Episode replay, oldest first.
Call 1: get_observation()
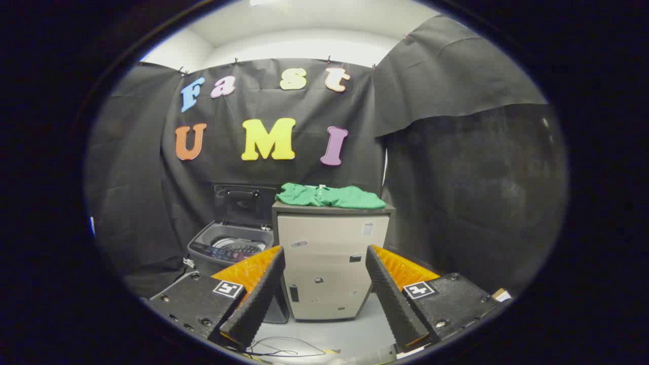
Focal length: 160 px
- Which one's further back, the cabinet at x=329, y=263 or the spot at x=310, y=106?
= spot at x=310, y=106
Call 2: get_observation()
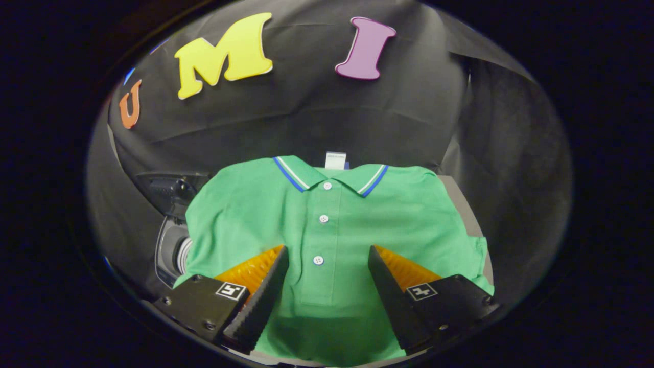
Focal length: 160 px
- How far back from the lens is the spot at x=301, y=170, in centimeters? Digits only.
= 19.5
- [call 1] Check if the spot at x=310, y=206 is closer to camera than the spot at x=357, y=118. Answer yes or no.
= Yes.
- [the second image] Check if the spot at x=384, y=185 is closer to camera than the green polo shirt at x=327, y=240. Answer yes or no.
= No.
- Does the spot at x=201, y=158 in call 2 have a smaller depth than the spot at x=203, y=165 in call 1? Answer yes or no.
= Yes.
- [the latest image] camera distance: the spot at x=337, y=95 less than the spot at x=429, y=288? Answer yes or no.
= No.
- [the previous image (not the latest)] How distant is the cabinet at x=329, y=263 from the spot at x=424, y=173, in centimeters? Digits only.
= 62.1
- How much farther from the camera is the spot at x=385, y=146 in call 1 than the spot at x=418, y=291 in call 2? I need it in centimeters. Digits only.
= 94.8
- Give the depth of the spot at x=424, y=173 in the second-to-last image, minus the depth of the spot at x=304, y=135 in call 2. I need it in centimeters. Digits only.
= 14.2
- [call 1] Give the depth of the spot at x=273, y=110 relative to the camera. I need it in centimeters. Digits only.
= 93.5
